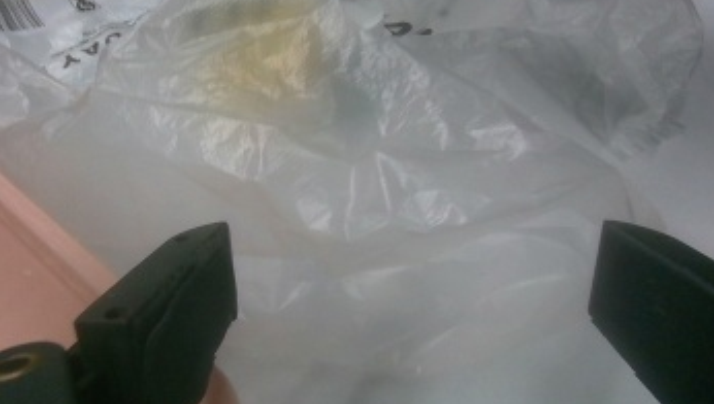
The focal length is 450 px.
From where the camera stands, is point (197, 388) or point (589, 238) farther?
point (589, 238)

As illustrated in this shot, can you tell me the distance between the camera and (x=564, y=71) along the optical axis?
276 millimetres

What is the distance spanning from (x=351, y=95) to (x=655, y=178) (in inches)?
6.51

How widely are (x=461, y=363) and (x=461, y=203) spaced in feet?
0.254

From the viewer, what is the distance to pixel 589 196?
8.62 inches

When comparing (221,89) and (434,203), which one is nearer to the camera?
(434,203)

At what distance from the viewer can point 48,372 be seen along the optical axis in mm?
56

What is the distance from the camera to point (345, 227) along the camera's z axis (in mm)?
205

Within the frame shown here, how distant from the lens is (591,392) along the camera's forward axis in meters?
0.162

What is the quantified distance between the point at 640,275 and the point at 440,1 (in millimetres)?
262

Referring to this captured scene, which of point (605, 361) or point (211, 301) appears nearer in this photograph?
point (211, 301)

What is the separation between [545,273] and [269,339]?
0.121m

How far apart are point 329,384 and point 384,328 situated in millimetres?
31

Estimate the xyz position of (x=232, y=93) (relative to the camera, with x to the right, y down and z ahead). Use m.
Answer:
(-0.069, -0.060, 0.250)

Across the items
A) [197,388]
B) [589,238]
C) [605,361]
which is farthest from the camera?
[589,238]

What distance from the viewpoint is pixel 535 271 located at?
0.635 feet

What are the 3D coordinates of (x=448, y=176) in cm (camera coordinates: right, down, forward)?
(4.6, -1.3, 22.3)

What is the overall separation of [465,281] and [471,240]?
0.022 metres

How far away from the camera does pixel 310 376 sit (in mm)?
166

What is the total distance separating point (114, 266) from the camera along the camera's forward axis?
7.61 inches

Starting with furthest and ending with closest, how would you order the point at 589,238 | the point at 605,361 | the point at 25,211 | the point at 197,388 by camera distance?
the point at 589,238, the point at 605,361, the point at 25,211, the point at 197,388

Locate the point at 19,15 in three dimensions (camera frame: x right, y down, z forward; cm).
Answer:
(-21.3, -11.8, 28.8)

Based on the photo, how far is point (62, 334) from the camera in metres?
0.178
